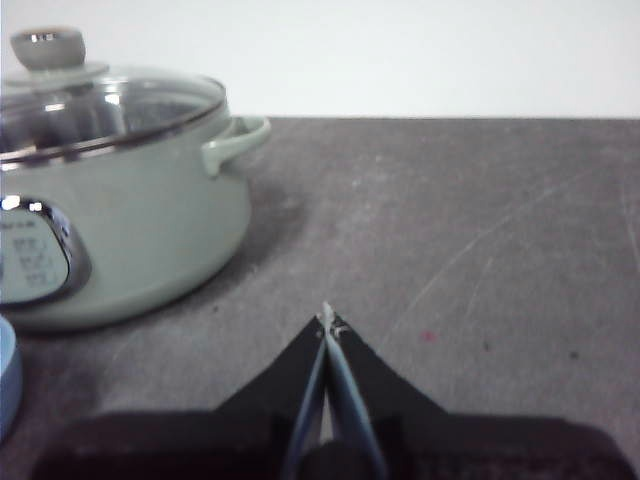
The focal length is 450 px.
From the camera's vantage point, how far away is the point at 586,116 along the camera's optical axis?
0.704 m

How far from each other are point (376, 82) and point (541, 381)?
58.4cm

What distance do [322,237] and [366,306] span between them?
0.110m

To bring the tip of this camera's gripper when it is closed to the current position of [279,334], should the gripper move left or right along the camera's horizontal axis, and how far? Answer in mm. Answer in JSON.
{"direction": "left", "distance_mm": 34}

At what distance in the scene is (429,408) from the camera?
8.2cm

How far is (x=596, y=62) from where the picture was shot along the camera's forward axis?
66.5cm

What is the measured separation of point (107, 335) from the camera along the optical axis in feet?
1.066

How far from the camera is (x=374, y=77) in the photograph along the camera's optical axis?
29.06 inches

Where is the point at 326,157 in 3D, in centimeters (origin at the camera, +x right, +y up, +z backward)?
(-0.2, 11.0, -61.1)

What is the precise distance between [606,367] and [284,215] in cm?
30.9

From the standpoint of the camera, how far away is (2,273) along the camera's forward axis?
0.882ft

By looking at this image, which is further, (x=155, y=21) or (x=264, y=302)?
(x=155, y=21)

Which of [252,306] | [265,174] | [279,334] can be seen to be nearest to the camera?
[279,334]

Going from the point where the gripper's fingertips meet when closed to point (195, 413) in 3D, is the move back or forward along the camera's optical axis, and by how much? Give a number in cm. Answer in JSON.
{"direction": "back", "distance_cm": 7.6}

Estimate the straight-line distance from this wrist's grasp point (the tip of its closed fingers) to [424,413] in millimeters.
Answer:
57

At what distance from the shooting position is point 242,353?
0.303m

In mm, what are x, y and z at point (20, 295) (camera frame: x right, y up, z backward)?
(-187, -35, -275)

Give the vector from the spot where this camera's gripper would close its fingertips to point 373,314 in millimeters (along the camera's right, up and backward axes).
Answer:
(33, -30, -196)

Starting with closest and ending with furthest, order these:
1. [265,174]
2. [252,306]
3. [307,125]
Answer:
[252,306] < [265,174] < [307,125]

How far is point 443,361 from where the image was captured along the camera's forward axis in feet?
0.944

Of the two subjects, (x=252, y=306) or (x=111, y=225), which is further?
(x=252, y=306)

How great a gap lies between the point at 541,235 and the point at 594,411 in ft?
0.635

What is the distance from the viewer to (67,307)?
0.954 ft

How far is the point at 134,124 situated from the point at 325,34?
0.411 metres

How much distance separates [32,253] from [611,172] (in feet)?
1.852

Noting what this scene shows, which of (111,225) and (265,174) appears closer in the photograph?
(111,225)

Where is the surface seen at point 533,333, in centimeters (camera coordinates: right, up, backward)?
(13.8, -6.4, -30.5)
